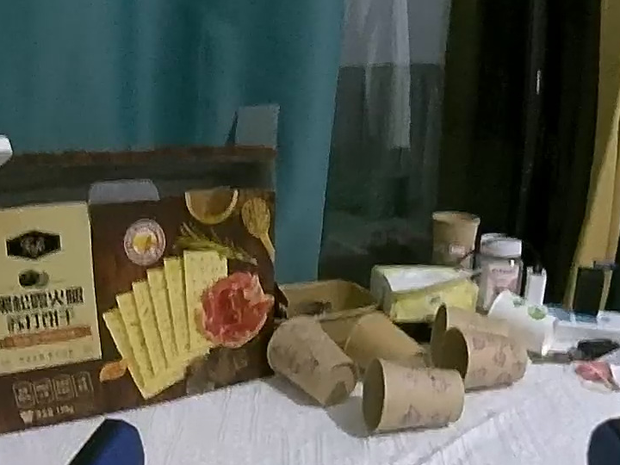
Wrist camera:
[request] how long is the brown paper cup located at (400,395) actually, not in the image
Report lengths in centimeters. Number only.
[reply] 9.8
[request] How broad is the brown paper cup located at (400,395), in centimeters? Number only.
[reply] 5.7
[request] Let me know the depth of the brown paper cup located at (400,395). Report lengths in centimeters. Number only.
[reply] 46.9
